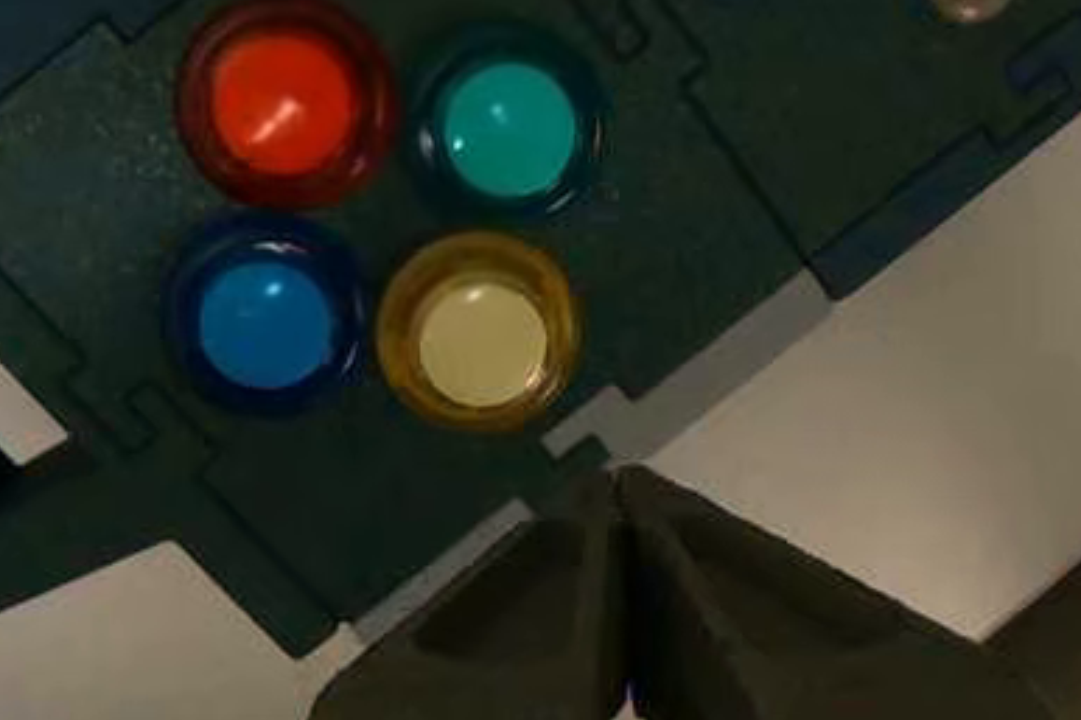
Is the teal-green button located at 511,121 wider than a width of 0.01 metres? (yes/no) yes
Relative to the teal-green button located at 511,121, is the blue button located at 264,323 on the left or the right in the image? left
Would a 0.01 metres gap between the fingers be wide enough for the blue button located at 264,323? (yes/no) no
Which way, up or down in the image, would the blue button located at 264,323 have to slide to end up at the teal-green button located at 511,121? up
